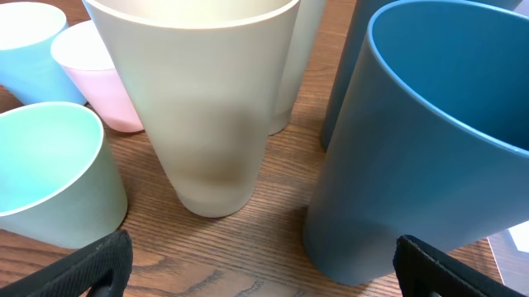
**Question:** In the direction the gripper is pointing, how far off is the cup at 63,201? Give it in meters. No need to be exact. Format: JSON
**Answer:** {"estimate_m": 0.04}

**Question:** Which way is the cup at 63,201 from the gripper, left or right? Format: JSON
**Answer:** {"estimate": "left"}

